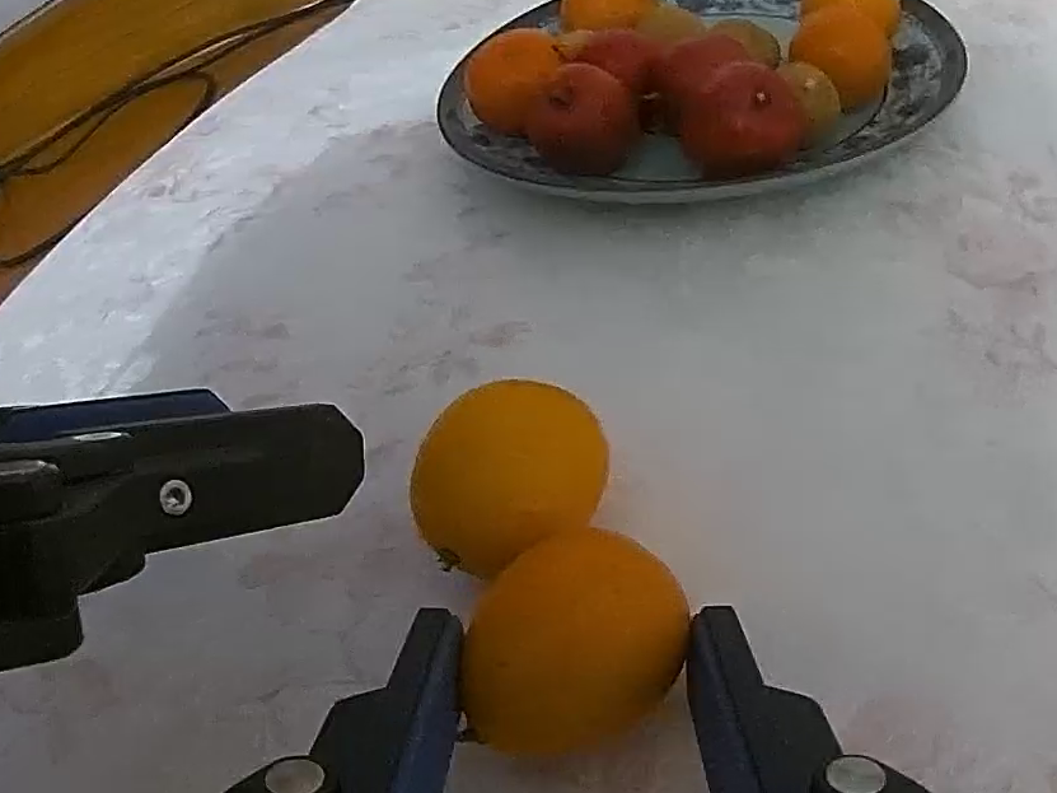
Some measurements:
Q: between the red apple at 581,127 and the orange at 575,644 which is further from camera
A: The red apple is further.
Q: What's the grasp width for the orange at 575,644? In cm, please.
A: Looks like 3.9 centimetres.
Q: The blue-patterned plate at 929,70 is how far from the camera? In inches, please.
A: 8.4 inches.
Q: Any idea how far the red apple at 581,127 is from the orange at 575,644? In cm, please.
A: I get 14.6 centimetres.
